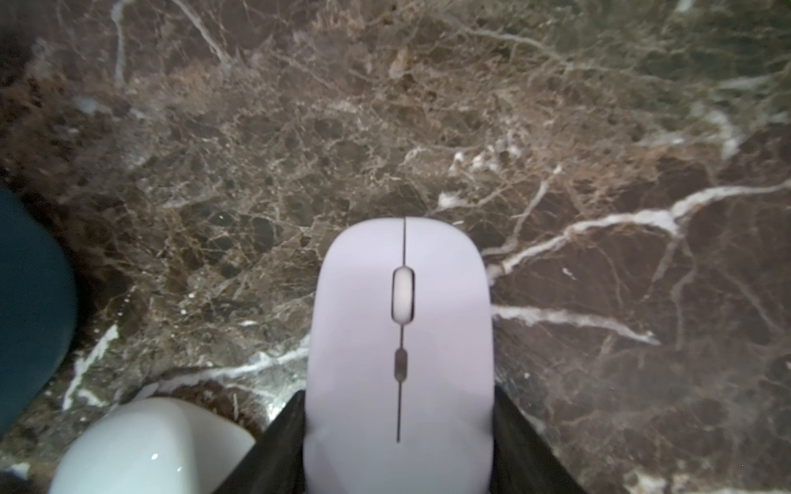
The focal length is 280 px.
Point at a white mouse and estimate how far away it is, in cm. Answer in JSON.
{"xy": [399, 392], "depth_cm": 7.9}
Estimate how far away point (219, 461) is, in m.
0.102
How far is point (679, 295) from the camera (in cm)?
11.4
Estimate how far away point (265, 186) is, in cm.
11.4
